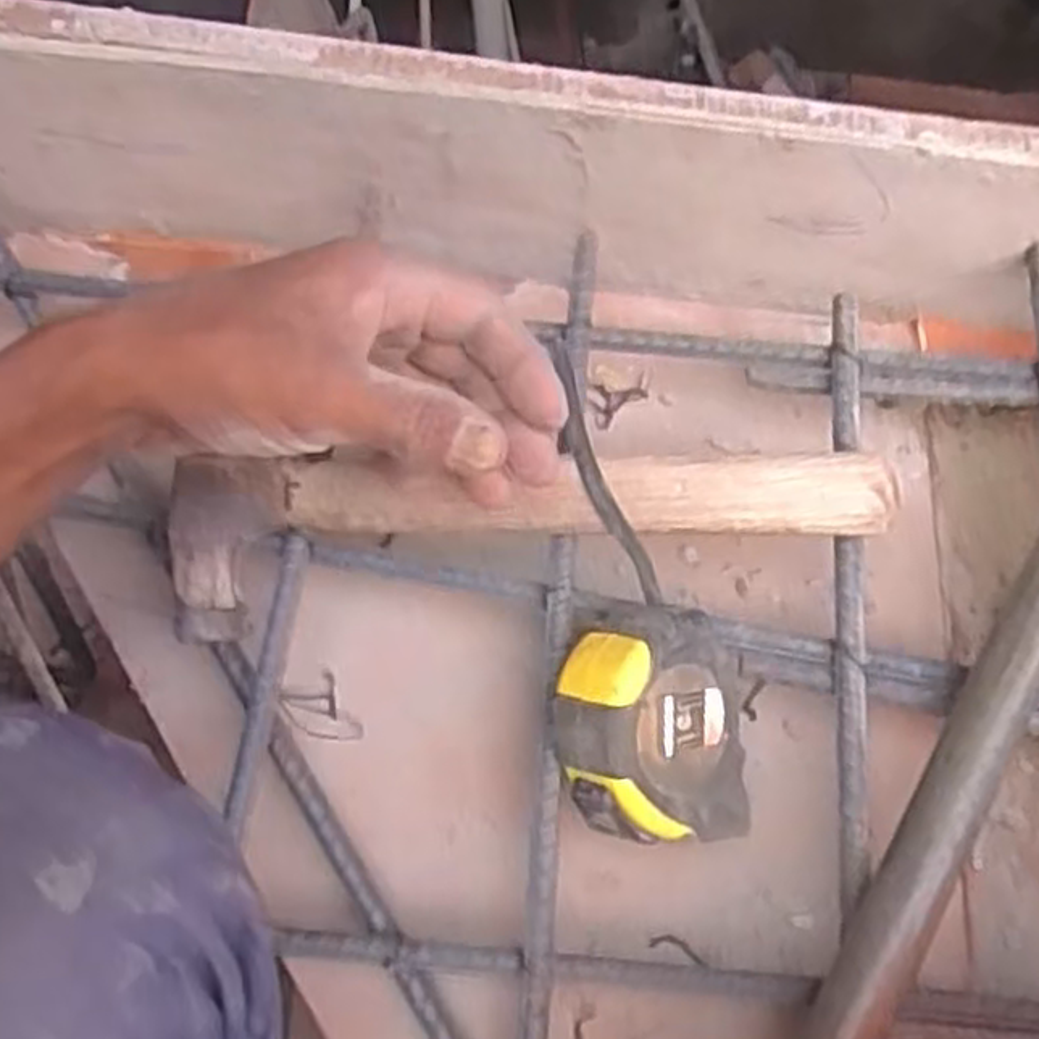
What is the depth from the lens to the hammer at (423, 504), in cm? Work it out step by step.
Opposite edges: (166, 544), (892, 522)
Actual size across the view ≈ 30.2 cm
Size in the image = √((892 - 166)² + (544 - 522)²) = 726 px
Focal length ≈ 1120 px
Distance from the camera = focal length × actual size / size in the image = 1120 × 30.2 / 726 = 46.6 cm
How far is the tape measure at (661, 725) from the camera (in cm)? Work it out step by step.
Opposite edges: (648, 606), (648, 843)
Actual size across the view ≈ 9.5 cm
Size in the image = 843 - 606 = 237 px
Distance from the camera = focal length × actual size / size in the image = 1120 × 9.5 / 237 = 44.9 cm
